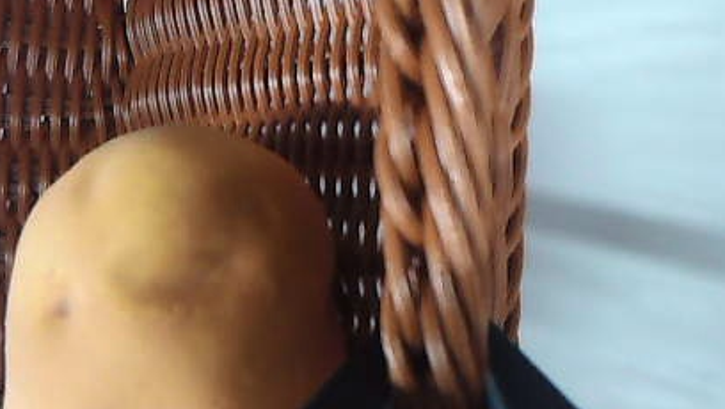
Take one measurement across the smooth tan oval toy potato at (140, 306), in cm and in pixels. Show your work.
True span ≈ 6.2 cm
Opposite edges: (8, 310), (331, 302)
Span in pixels = √((331 − 8)² + (310 − 302)²) = 323 px
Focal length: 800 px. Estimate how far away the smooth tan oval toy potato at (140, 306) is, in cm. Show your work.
Depth = focal length × true span ÷ span in pixels = 800 × 6.2 ÷ 323 = 15.4 cm
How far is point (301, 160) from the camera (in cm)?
20.3
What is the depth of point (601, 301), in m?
0.226
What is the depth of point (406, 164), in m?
0.106
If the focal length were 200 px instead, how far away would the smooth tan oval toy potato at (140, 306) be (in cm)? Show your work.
Depth = focal length × true span ÷ span in pixels = 200 × 6.2 ÷ 323 = 3.8 cm
